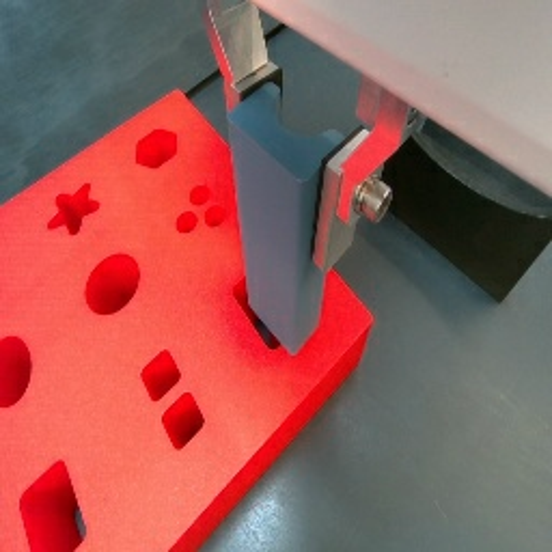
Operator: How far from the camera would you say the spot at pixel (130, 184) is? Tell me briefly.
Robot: 25.4 centimeters.
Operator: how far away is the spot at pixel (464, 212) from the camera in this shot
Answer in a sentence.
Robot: The depth is 23.7 centimeters.
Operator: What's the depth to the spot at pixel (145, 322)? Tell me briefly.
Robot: 20.5 centimeters or so.
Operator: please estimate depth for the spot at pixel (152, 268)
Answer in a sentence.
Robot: I'd estimate 22.1 centimeters.
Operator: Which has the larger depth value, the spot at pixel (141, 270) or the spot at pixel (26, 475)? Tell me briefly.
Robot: the spot at pixel (141, 270)
